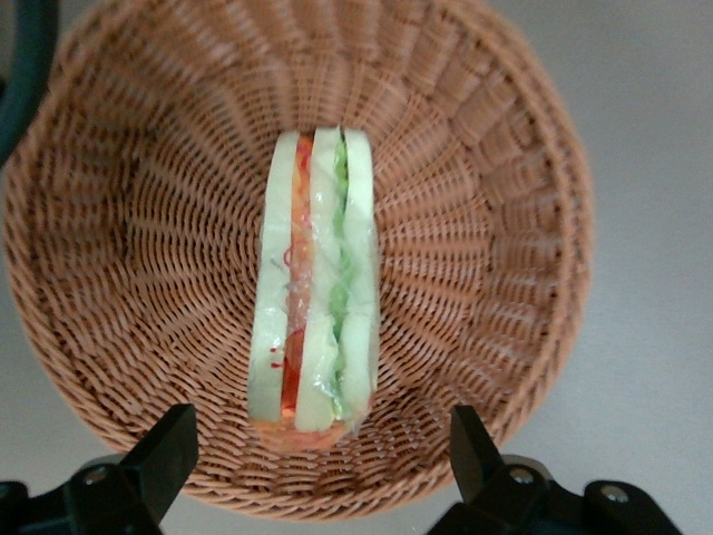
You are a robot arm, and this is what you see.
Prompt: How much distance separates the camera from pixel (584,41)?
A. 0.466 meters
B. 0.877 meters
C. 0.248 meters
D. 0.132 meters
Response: C

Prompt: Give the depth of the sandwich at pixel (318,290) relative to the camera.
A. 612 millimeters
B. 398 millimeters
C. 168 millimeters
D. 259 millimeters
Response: C

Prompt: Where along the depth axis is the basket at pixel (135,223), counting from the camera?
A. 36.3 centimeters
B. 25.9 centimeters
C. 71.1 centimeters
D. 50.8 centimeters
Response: B

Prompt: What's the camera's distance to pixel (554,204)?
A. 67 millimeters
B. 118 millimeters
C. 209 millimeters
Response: C

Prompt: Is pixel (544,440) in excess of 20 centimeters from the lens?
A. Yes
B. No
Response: A

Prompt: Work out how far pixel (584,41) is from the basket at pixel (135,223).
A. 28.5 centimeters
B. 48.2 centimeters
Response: A

